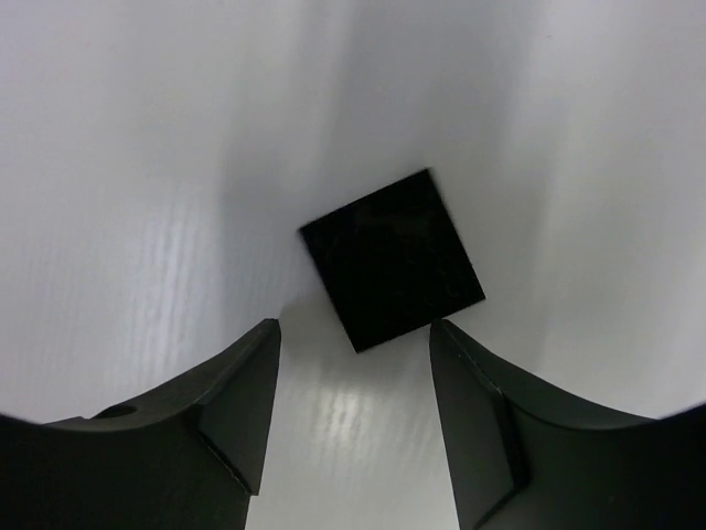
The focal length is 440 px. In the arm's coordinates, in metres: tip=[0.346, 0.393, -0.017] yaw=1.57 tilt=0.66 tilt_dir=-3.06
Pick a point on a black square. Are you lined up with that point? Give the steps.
Black square: at (395, 269)
Spot straight below the gripper: (353, 332)
Gap right in the image ≈ 0.014 m
Gap up in the image ≈ 0.022 m
Image right, in the arm's axes = (cos(yaw), sin(yaw)) = (cos(1.57), sin(1.57)) = (0.001, 1.000)
Image up, in the arm's axes = (-sin(yaw), cos(yaw)) = (-1.000, 0.001)
Move = gap right × image right + gap up × image up = 0.014 × (0.001, 1.000) + 0.022 × (-1.000, 0.001) = (-0.022, 0.014) m
Goal = tip + move = (0.346, 0.393) + (-0.022, 0.014) = (0.324, 0.407) m
Length of the move = √((-0.022)² + 0.014²) = 0.026 m
Lined up (within 0.02 m)? 0.026 ≥ 0.02, so no
